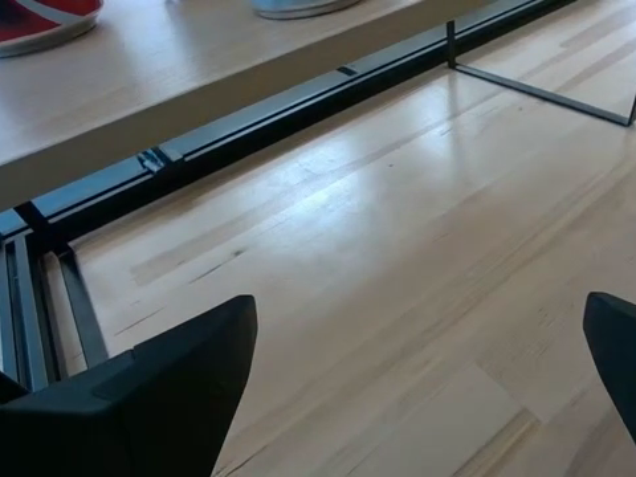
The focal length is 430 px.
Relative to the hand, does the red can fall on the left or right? left
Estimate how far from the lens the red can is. 17.3 cm
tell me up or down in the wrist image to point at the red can up
